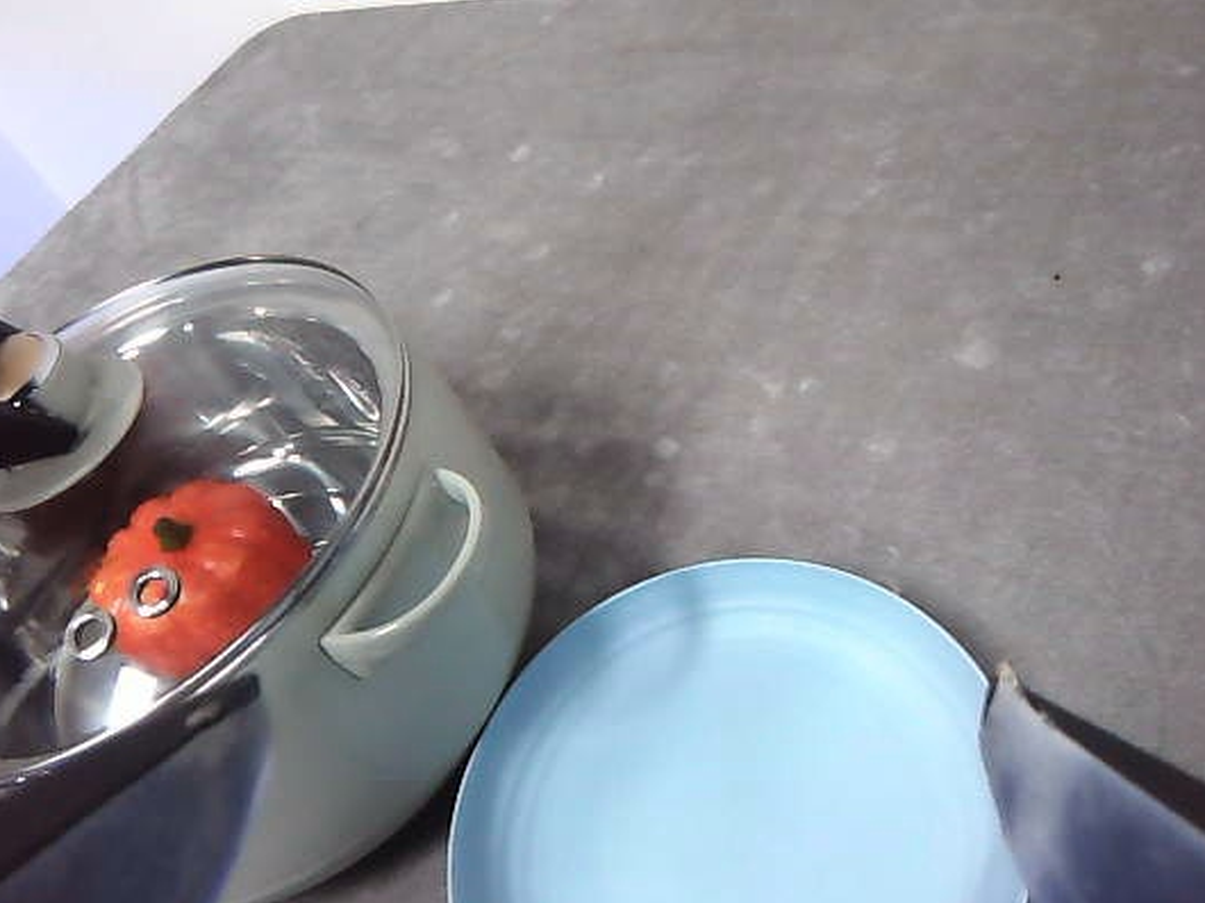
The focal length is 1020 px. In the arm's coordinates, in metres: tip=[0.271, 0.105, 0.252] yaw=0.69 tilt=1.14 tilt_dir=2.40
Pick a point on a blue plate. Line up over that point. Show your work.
Blue plate: pixel (749, 804)
Going straight down, the gripper lands: below the image
Offset right in the image ≈ -0.018 m
Offset up in the image ≈ 0.101 m
Image right, in the arm's axes = (cos(yaw), sin(yaw)) = (cos(0.69), sin(0.69)) = (0.771, 0.637)
Image up, in the arm's axes = (-sin(yaw), cos(yaw)) = (-0.637, 0.771)
Move = offset right × image right + offset up × image up = -0.018 × (0.771, 0.637) + 0.101 × (-0.637, 0.771) = (-0.078, 0.066) m
Target = tip + move = (0.271, 0.105) + (-0.078, 0.066) = (0.193, 0.171) m
Length of the move = √((-0.078)² + 0.066²) = 0.102 m
Lined up before the move (within 0.02 m)? 0.102 ≥ 0.02, so no
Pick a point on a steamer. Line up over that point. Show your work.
Steamer: pixel (419, 644)
Going straight down, the gripper lands: below the image
Offset right in the image ≈ -0.112 m
Offset up in the image ≈ 0.126 m
Image right, in the arm's axes = (cos(yaw), sin(yaw)) = (cos(0.69), sin(0.69)) = (0.771, 0.637)
Image up, in the arm's axes = (-sin(yaw), cos(yaw)) = (-0.637, 0.771)
Move = offset right × image right + offset up × image up = -0.112 × (0.771, 0.637) + 0.126 × (-0.637, 0.771) = (-0.167, 0.026) m
Target = tip + move = (0.271, 0.105) + (-0.167, 0.026) = (0.104, 0.131) m
Length of the move = √((-0.167)² + 0.026²) = 0.169 m
Lined up before the move (within 0.02 m)? 0.169 ≥ 0.02, so no
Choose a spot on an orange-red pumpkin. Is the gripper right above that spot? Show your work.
Orange-red pumpkin: pixel (226, 558)
Going straight down, the gripper lands: below the image
Offset right in the image ≈ -0.195 m
Offset up in the image ≈ 0.175 m
Image right, in the arm's axes = (cos(yaw), sin(yaw)) = (cos(0.69), sin(0.69)) = (0.771, 0.637)
Image up, in the arm's axes = (-sin(yaw), cos(yaw)) = (-0.637, 0.771)
Move = offset right × image right + offset up × image up = -0.195 × (0.771, 0.637) + 0.175 × (-0.637, 0.771) = (-0.262, 0.011) m
Target = tip + move = (0.271, 0.105) + (-0.262, 0.011) = (0.009, 0.116) m
Length of the move = √((-0.262)² + 0.011²) = 0.262 m
Lined up (within 0.02 m)? 0.262 ≥ 0.02, so no
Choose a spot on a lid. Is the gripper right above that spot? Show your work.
Lid: pixel (248, 394)
Going straight down, the gripper lands: below the image
Offset right in the image ≈ -0.218 m
Offset up in the image ≈ 0.279 m
Image right, in the arm's axes = (cos(yaw), sin(yaw)) = (cos(0.69), sin(0.69)) = (0.771, 0.637)
Image up, in the arm's axes = (-sin(yaw), cos(yaw)) = (-0.637, 0.771)
Move = offset right × image right + offset up × image up = -0.218 × (0.771, 0.637) + 0.279 × (-0.637, 0.771) = (-0.346, 0.076) m
Target = tip + move = (0.271, 0.105) + (-0.346, 0.076) = (-0.075, 0.181) m
Length of the move = √((-0.346)² + 0.076²) = 0.354 m
Lined up (within 0.02 m)? 0.354 ≥ 0.02, so no
